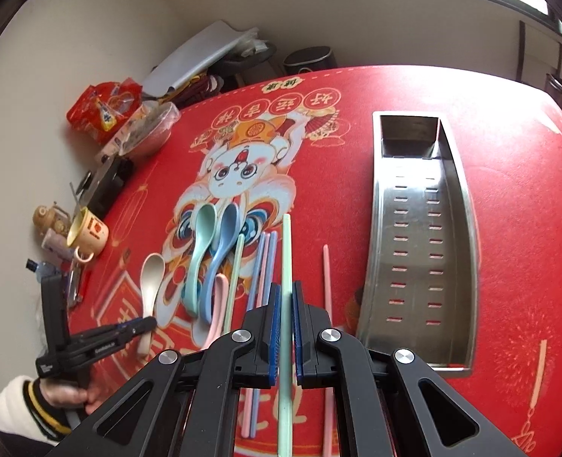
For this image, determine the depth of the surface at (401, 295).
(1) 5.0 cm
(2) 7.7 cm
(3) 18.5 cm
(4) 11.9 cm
3
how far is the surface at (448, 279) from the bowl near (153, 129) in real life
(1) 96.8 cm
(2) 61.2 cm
2
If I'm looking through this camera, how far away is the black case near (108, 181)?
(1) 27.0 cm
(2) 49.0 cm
2
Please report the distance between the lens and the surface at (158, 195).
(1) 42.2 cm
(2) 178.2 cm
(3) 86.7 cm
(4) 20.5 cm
1
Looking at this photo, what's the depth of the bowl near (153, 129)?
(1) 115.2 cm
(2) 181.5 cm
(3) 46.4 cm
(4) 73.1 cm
3
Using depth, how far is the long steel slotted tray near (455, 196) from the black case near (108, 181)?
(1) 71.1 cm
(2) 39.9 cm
1
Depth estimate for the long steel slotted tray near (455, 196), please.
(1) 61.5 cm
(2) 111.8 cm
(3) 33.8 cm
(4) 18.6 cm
4
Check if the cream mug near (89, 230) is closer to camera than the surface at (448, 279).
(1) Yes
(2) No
2
